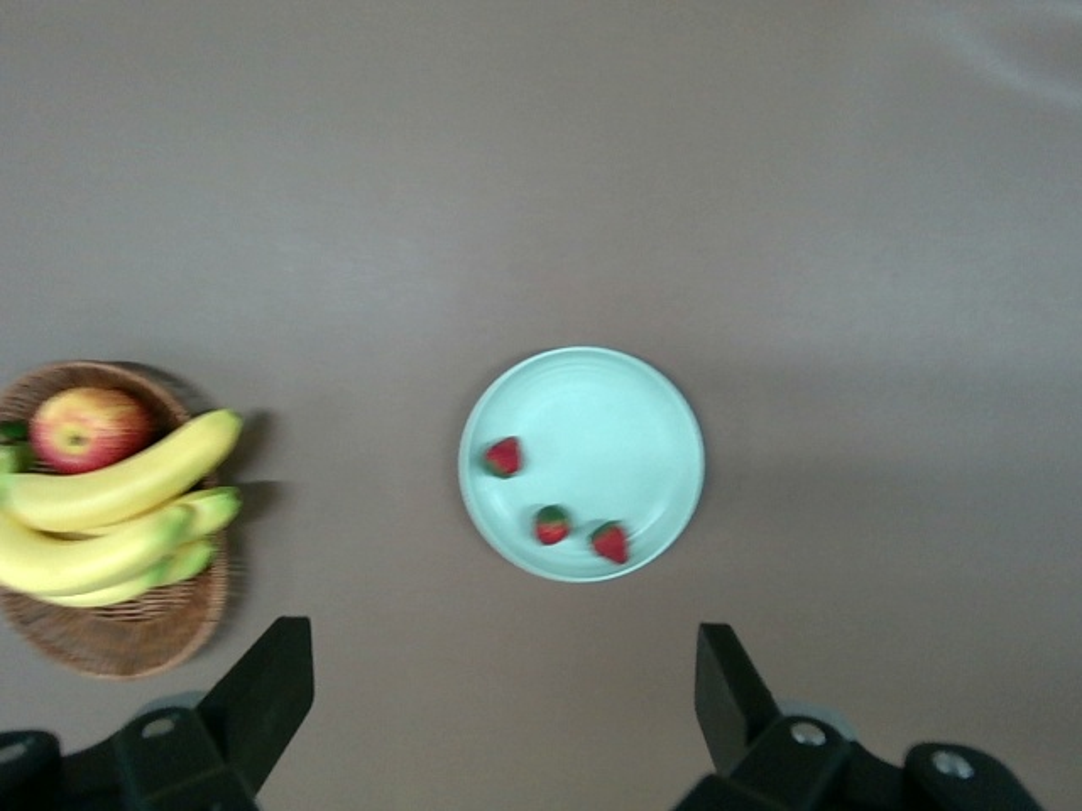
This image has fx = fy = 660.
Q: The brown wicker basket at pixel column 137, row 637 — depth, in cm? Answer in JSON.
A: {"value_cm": 58.5}
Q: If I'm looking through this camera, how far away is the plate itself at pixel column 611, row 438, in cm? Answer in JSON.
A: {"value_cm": 56.2}
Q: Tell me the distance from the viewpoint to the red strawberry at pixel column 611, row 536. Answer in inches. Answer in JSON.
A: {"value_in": 21.6}
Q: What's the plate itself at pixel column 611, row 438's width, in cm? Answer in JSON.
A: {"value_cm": 20.3}
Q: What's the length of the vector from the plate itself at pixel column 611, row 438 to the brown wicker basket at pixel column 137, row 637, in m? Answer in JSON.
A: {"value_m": 0.461}
